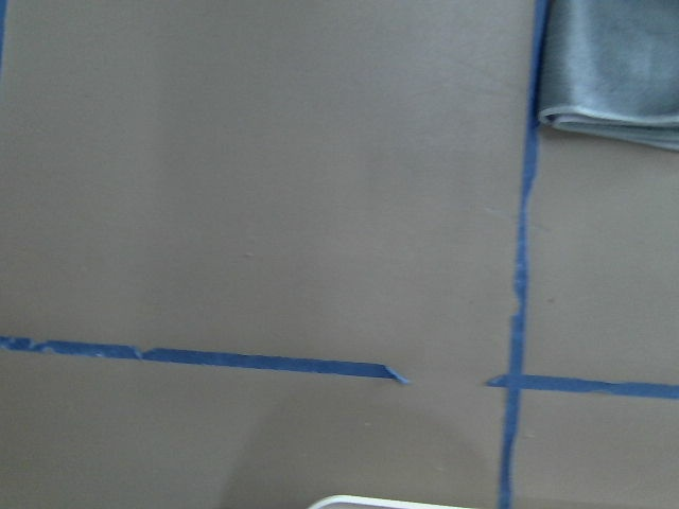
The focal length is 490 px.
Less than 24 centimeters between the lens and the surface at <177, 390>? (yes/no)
No.
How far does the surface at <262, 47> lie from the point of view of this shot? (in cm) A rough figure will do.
36
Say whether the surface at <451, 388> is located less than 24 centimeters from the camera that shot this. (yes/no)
No.
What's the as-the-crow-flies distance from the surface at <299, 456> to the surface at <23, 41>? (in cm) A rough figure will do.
37
